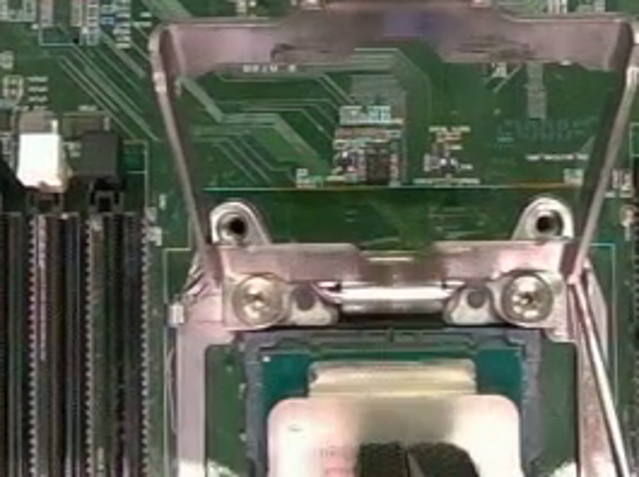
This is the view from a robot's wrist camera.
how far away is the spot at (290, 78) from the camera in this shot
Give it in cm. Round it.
17 centimeters.

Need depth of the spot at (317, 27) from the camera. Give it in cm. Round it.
11 centimeters.

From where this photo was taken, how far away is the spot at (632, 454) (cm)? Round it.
17 centimeters.

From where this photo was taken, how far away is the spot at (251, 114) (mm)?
171 millimeters.

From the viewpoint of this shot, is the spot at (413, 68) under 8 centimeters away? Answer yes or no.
No.

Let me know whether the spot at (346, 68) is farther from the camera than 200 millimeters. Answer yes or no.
No.

